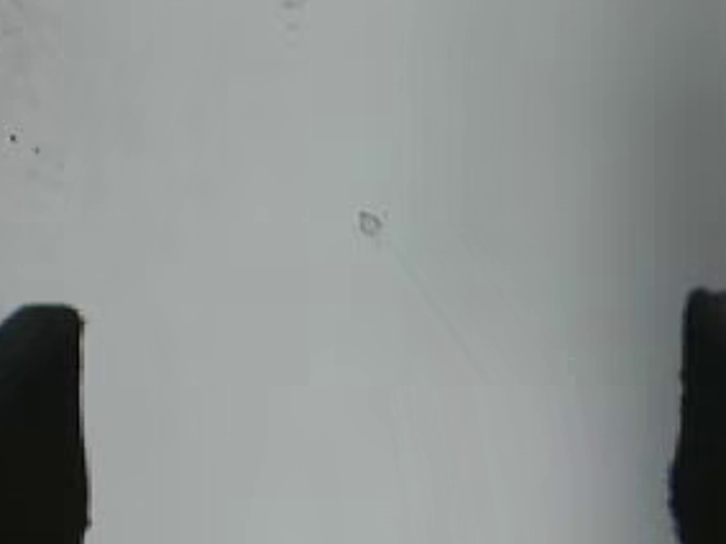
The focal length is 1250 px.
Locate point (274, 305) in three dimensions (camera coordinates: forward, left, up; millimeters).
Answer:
(429, 30, -11)

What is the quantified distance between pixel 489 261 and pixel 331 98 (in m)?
0.078

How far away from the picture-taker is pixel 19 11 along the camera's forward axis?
0.446 m

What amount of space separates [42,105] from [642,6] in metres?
0.212

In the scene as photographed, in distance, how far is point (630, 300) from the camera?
414 mm

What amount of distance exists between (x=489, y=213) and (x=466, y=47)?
0.058 m

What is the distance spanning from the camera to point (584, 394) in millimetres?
415

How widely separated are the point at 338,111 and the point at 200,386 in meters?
0.104

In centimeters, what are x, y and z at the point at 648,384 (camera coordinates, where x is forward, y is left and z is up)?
(41.3, -9.3, -3.6)

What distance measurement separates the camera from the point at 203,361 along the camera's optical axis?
0.431 metres

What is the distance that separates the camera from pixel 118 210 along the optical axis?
0.437 m

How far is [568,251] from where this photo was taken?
41.7cm

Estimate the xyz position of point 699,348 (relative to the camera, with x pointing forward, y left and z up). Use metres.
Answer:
(0.112, -0.030, -0.007)

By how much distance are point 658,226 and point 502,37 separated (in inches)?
3.26

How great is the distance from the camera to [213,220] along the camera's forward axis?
1.421 ft

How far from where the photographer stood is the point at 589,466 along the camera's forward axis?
414mm

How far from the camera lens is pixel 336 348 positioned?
1.398ft

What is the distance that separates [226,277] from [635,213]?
14.0 cm
